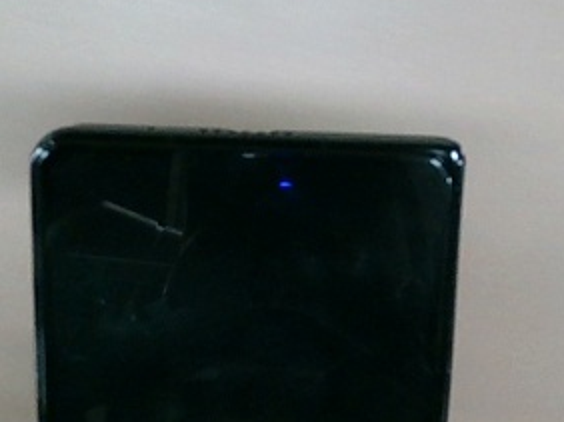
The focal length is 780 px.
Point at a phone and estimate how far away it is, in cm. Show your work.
Pixel: (247, 287)
Opposite edges: (41, 396), (447, 396)
Span in pixels = 447 - 41 = 406 px
True span ≈ 7.2 cm
Depth = focal length * true span / span in pixels = 780 * 7.2 / 406 = 13.8 cm
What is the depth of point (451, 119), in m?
0.27
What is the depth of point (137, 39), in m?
0.25
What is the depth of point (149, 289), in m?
0.13
